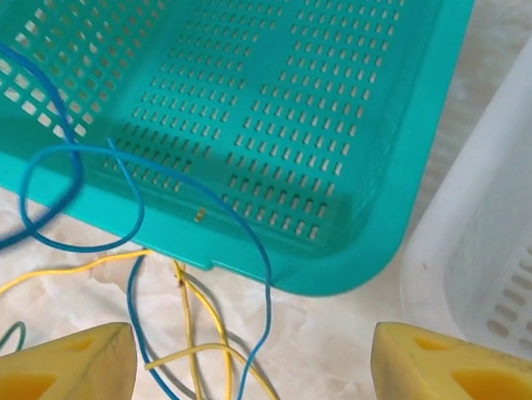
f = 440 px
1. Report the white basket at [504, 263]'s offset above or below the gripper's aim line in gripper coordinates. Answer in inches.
Down: 2.8 inches.
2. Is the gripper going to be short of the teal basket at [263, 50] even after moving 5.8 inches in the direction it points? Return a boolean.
True
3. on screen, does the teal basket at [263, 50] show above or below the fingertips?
Above.
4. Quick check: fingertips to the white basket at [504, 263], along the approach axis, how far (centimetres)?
Roughly 12.2 centimetres.
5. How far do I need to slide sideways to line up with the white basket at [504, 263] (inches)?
Right: 5.4 inches.
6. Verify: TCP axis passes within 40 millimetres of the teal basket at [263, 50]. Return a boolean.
True
